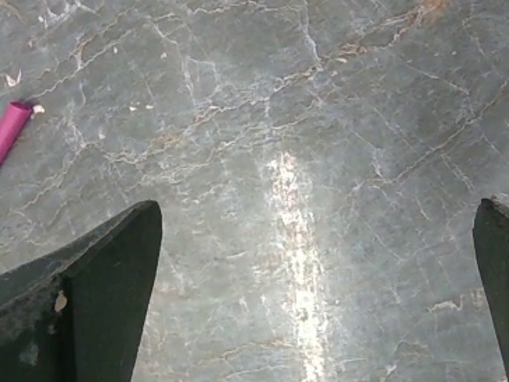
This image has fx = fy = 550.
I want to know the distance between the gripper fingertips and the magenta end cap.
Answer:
0.238 m
